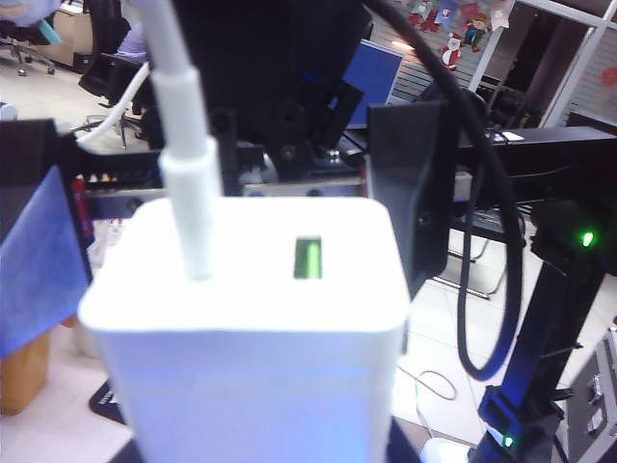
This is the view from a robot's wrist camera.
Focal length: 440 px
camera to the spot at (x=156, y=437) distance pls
6.7 cm.

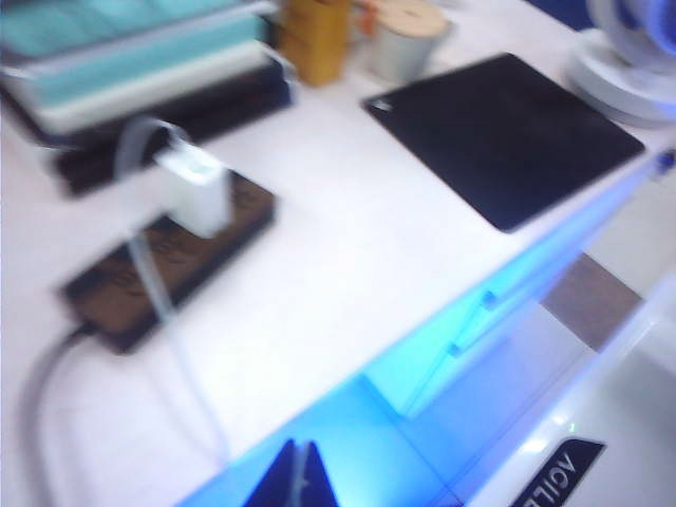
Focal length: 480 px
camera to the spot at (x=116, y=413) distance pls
35.1 cm.

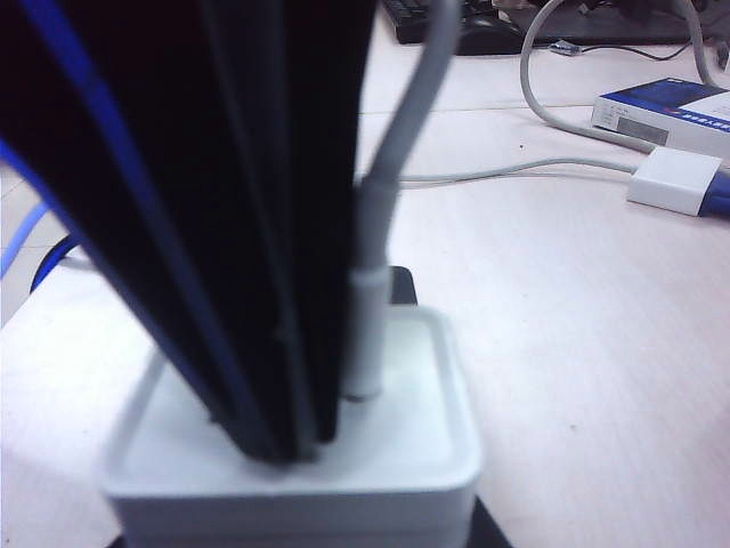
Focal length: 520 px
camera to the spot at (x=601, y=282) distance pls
25.0 cm.

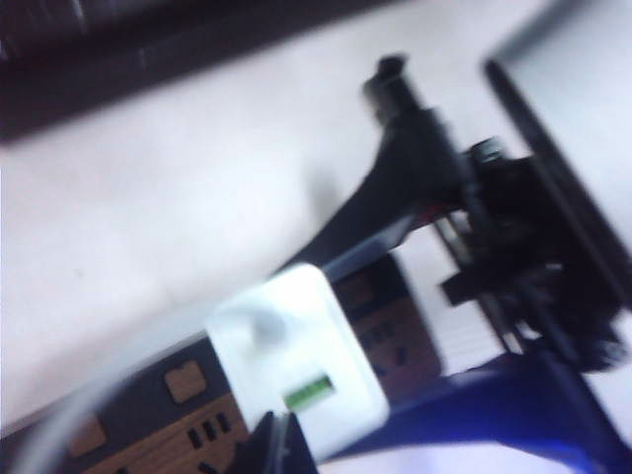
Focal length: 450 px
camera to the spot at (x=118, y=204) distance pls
21.0 cm.

